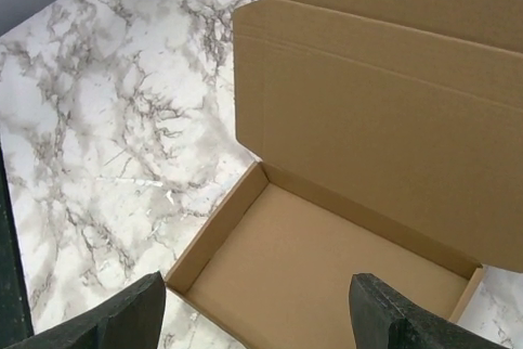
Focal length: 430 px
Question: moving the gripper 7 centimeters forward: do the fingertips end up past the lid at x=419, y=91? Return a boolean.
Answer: false

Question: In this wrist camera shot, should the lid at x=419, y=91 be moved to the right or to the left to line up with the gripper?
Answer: left

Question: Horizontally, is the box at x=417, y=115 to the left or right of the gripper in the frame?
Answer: right

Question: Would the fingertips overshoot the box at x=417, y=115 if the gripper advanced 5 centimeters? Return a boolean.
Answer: false

